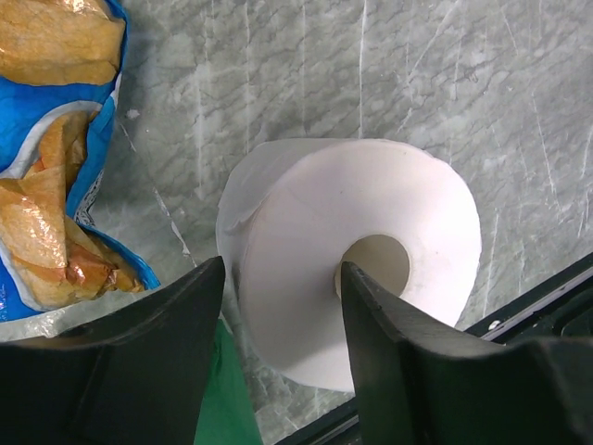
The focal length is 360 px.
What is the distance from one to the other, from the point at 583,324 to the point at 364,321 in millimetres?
362

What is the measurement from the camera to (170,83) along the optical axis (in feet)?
0.667

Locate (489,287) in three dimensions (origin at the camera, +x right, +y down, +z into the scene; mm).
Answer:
(168, 54, 311)

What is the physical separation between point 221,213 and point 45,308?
0.329 ft

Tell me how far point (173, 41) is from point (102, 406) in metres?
0.195

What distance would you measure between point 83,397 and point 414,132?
0.249 metres

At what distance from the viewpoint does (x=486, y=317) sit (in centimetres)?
32.6

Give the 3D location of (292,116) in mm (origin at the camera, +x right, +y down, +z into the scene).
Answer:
(-2, -68, 228)

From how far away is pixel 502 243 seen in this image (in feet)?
0.997

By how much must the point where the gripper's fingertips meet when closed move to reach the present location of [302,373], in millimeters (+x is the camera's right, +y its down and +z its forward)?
(9, 44, 2)

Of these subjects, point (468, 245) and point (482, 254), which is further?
point (482, 254)

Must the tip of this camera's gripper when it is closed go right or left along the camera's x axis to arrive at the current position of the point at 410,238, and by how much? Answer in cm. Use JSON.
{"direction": "right", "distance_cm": 5.4}

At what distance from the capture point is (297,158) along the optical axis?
0.135 metres

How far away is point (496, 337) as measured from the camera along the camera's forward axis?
0.338 m

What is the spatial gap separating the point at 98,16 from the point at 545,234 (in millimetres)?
359

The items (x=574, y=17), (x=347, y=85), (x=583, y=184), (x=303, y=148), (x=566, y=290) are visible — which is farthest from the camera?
(x=566, y=290)

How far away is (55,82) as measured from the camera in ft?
0.449

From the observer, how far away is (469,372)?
0.046 m

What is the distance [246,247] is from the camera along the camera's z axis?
5.24 inches

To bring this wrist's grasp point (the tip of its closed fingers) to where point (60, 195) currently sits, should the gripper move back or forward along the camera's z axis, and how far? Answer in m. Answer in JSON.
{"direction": "back", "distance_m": 0.022}

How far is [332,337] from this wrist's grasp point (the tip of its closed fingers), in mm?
36

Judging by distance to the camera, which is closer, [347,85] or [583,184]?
[347,85]

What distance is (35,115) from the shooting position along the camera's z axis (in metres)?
0.129

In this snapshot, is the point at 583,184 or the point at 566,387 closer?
the point at 566,387

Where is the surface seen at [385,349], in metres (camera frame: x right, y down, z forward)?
(0.020, 0.027, 0.078)

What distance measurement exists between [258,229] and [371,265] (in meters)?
0.051

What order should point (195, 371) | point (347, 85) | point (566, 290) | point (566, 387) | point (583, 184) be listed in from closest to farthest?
1. point (566, 387)
2. point (195, 371)
3. point (347, 85)
4. point (583, 184)
5. point (566, 290)
